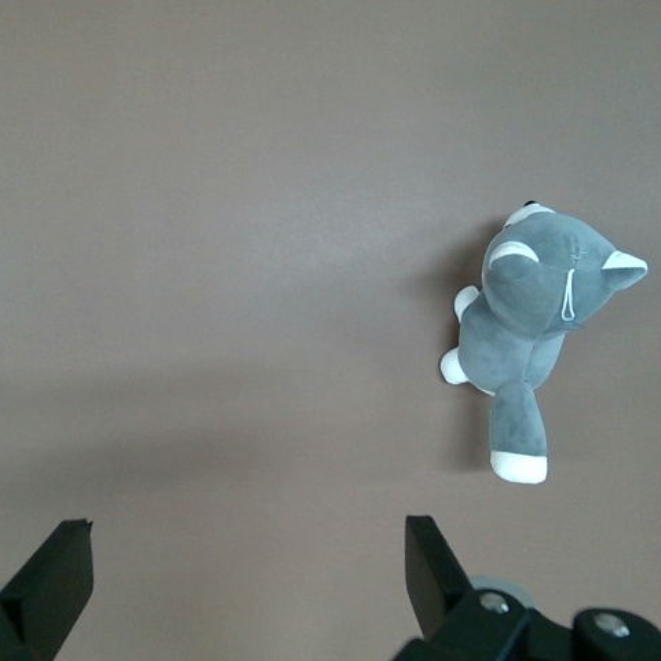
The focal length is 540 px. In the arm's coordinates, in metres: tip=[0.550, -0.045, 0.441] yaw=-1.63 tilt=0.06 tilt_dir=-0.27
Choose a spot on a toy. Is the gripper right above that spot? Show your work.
Toy: at (551, 269)
Spot straight below the gripper: (266, 363)
Gap right in the image ≈ 0.252 m
Gap up in the image ≈ 0.094 m
Image right, in the arm's axes = (cos(yaw), sin(yaw)) = (cos(-1.63), sin(-1.63)) = (-0.059, -0.998)
Image up, in the arm's axes = (-sin(yaw), cos(yaw)) = (0.998, -0.059)
Move = gap right · image right + gap up · image up = 0.252 · (-0.059, -0.998) + 0.094 · (0.998, -0.059) = (0.079, -0.257) m
Goal = tip + move = (0.550, -0.045) + (0.079, -0.257) = (0.629, -0.302) m
Distance to move = √(0.079² + (-0.257)²) = 0.269 m
Lined up (within 0.02 m)? 0.269 ≥ 0.02, so no
